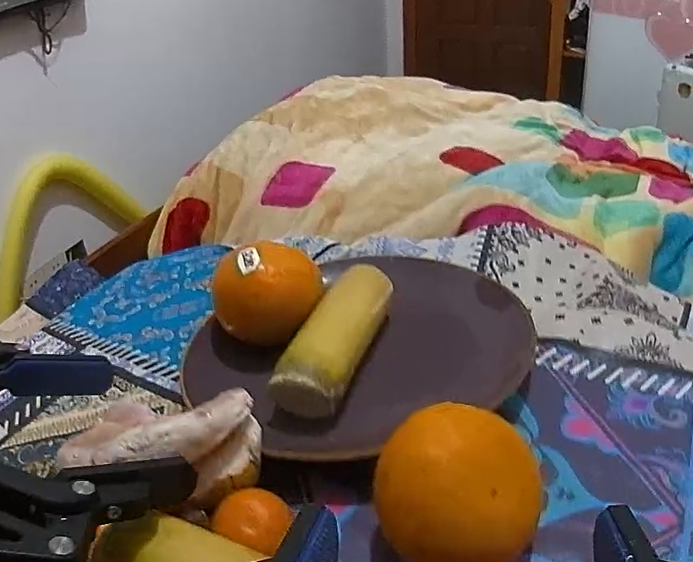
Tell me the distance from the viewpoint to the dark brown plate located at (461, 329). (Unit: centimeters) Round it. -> 30 centimeters from the camera.
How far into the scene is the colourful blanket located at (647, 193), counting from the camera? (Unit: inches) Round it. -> Somewhere near 23 inches.
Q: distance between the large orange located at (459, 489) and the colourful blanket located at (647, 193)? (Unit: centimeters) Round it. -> It's about 58 centimeters.
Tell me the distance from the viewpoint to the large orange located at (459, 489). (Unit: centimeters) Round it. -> Roughly 15 centimeters.
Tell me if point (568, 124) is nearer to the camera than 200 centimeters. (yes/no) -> yes
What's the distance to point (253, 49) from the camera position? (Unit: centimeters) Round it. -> Approximately 185 centimeters.
